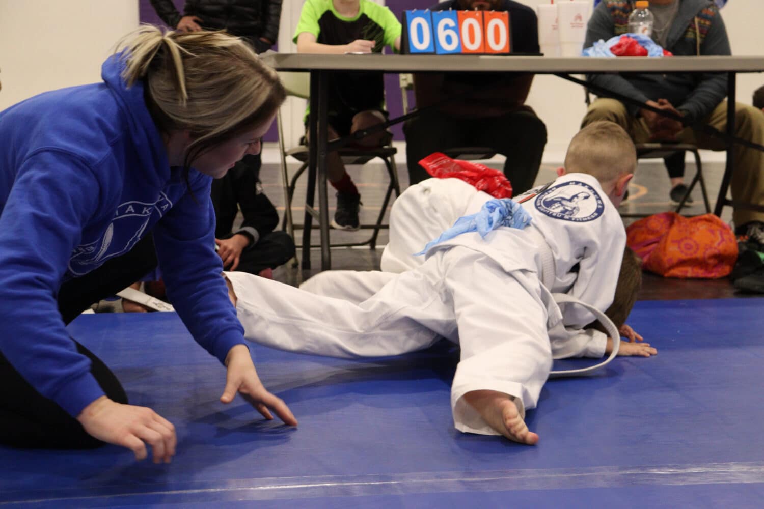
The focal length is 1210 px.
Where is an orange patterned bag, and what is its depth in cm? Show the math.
Position in the image: (684, 245)
Opposite edges: (626, 237), (736, 253)
Span in pixels = √((736 − 626)² + (253 − 237)²) = 111 px
Real span ≈ 36.0 cm
Depth = focal length × real span / span in pixels = 1210 × 36.0 / 111 = 392.4 cm
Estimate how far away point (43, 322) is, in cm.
226.4
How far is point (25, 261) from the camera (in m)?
2.277
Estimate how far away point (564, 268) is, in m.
2.924
